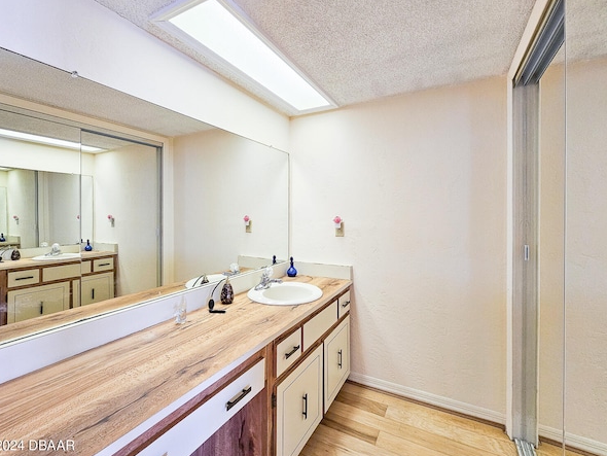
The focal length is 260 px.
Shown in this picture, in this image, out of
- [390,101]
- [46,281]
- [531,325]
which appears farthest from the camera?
[390,101]

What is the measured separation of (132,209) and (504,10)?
1.97m

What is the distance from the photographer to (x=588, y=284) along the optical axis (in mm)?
1069

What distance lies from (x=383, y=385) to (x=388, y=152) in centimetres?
180

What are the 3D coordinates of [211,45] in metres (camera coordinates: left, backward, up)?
(0.49, -1.37, 0.97)

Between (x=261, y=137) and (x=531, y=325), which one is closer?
(x=531, y=325)

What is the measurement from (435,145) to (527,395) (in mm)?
1652

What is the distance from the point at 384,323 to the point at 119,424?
1751mm

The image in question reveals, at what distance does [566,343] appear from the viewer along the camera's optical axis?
3.74 ft

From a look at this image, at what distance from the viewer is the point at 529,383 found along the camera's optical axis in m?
1.51

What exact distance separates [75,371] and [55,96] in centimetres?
104

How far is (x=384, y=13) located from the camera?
113 cm

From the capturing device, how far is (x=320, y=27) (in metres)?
1.23

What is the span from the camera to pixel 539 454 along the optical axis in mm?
1440

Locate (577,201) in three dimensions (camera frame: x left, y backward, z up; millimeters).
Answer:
(-1115, -1014, 110)

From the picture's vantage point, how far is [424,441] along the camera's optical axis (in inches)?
62.7

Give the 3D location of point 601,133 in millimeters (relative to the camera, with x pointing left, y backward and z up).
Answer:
(-1157, -957, 368)

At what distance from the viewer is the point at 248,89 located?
1835mm

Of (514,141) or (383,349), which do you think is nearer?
(514,141)

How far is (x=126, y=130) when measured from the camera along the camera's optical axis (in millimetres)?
1270

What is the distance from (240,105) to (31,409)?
5.88ft

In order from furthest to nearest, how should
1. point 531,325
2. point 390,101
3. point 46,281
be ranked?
point 390,101 → point 531,325 → point 46,281

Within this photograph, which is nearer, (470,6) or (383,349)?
(470,6)
